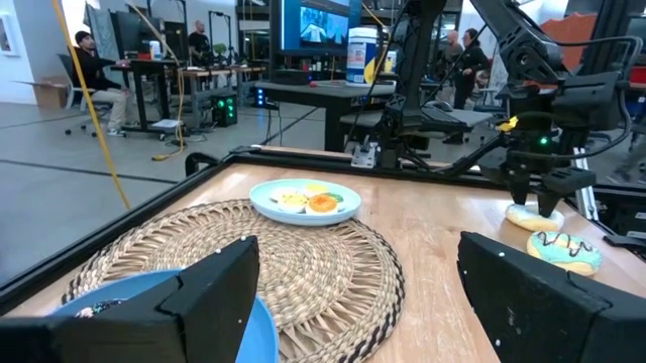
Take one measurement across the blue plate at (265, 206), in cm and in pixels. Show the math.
Physical size ≈ 17.2 cm
Edges: (251, 202), (360, 202)
Size in pixels = 360 - 251 = 109 px
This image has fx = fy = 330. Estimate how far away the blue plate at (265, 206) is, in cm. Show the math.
Distance from the camera = focal length * physical size / size in pixels = 330 * 17.2 / 109 = 52.1 cm
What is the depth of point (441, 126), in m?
0.896
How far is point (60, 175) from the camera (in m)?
2.727
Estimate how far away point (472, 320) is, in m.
0.332
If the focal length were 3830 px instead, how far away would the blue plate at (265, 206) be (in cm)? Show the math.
Distance from the camera = focal length * physical size / size in pixels = 3830 * 17.2 / 109 = 604.4 cm
